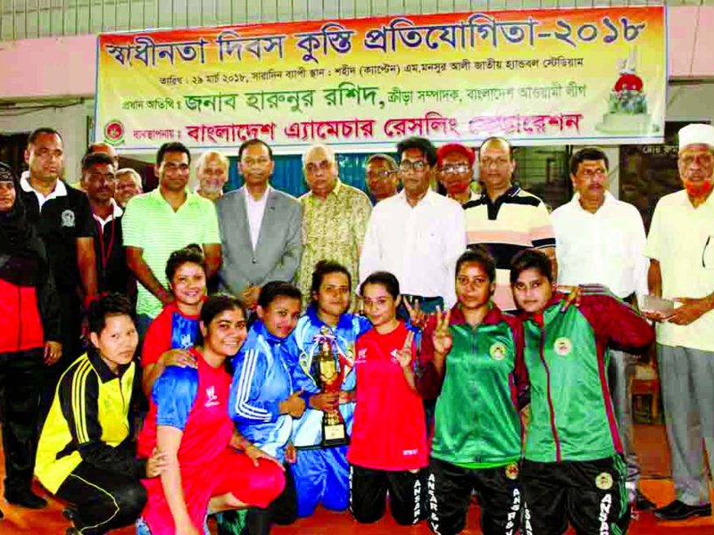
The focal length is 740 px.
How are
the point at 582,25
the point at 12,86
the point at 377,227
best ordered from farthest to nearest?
the point at 12,86 > the point at 582,25 > the point at 377,227

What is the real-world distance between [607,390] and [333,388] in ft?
4.83

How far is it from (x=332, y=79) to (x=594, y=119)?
2430 mm

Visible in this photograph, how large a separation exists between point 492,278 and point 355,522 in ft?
5.17

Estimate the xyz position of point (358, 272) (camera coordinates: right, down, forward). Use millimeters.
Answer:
(9, 32, 4778)

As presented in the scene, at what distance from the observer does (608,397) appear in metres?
3.41

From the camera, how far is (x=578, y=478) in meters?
3.32

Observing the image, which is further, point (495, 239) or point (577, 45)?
point (577, 45)

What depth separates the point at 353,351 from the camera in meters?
4.14

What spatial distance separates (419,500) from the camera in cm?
389

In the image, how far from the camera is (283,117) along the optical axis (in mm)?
7058

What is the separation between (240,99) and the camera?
7137 mm

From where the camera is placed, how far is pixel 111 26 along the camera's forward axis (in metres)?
8.24

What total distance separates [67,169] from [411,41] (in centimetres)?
496

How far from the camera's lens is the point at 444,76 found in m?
6.85

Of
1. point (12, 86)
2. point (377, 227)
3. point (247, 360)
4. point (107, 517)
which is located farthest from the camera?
point (12, 86)

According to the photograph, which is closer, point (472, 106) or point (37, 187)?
point (37, 187)

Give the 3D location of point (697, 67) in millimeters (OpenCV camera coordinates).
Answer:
(3284, -1933, 7155)

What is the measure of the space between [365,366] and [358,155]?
412 centimetres

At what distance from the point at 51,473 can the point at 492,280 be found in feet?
7.14

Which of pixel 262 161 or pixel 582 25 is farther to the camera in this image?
pixel 582 25

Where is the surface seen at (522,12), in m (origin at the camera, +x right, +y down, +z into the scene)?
(1.50, -2.31, 6.72)

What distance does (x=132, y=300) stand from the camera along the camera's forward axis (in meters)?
4.92
